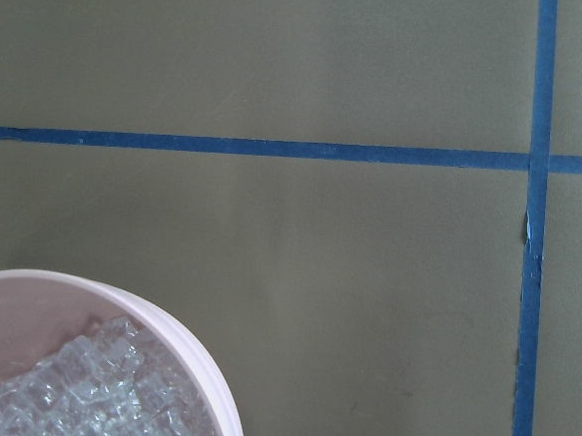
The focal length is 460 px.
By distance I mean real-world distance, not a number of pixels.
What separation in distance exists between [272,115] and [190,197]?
7.4 cm

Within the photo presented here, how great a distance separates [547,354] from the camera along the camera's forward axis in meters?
0.257

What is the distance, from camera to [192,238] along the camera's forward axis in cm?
29.6

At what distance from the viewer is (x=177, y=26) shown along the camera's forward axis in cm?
30.7

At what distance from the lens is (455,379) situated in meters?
0.264

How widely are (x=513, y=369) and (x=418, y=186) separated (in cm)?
11.6

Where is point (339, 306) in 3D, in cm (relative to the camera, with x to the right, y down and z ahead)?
(2.9, 5.3, 27.7)

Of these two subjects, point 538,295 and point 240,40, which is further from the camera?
point 240,40

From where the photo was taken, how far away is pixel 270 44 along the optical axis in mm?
295

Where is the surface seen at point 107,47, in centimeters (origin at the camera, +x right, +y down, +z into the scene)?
(-12.5, -11.7, 31.5)

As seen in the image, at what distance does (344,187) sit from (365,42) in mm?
91

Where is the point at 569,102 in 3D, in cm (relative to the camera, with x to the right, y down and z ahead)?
(16.0, -6.7, 26.3)

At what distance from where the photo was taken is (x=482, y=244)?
0.266 meters

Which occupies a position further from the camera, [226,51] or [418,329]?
[226,51]

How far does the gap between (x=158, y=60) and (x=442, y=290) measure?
0.234m

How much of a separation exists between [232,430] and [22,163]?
23.7cm

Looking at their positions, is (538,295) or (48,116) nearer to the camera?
(538,295)

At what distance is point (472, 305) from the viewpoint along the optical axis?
0.265m

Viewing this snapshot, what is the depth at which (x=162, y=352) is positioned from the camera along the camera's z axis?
10.26 inches

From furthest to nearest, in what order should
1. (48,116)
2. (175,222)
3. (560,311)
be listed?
(48,116) → (175,222) → (560,311)

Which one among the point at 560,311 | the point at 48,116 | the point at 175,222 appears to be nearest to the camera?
the point at 560,311

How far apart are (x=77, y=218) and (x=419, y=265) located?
22.4 centimetres

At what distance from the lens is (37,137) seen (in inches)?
12.58
